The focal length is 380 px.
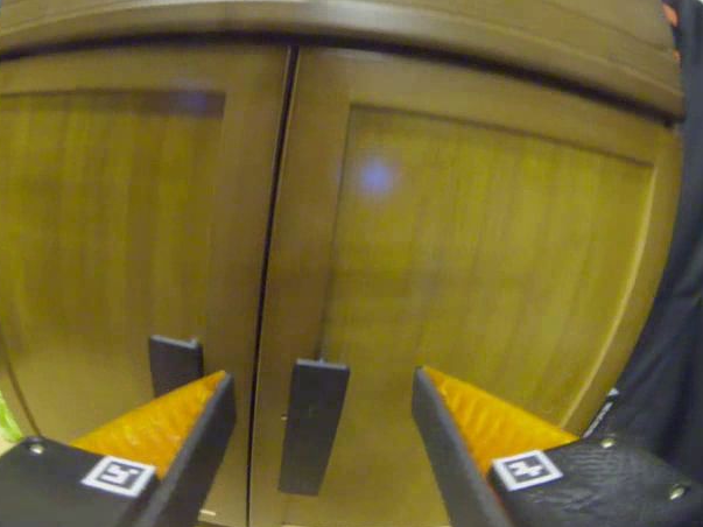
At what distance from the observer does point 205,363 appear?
8.54 inches

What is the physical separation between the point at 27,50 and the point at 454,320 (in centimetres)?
35.9

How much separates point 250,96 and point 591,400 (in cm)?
33.6

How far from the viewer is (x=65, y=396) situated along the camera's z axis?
0.776 feet

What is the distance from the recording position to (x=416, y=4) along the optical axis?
153 mm

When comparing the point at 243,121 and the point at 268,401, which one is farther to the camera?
the point at 268,401

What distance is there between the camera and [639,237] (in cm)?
19.5

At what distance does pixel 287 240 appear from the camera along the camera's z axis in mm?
192

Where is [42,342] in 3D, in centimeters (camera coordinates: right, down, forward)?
(-24.0, 8.1, 21.9)

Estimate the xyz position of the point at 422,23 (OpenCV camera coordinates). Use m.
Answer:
(0.040, -0.138, 0.155)

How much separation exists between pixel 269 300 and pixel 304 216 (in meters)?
0.056

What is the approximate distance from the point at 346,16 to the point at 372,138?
0.249 ft

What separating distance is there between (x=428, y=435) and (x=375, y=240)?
11.1cm

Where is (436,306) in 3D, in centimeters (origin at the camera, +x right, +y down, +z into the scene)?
(4.8, 2.8, 20.5)

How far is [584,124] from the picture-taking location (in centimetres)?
17.3

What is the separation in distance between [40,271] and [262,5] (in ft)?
0.808

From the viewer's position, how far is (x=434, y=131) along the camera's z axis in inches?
6.95

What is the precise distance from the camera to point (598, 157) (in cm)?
18.0

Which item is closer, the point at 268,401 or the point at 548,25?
the point at 548,25

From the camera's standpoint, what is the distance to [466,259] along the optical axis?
0.197 meters
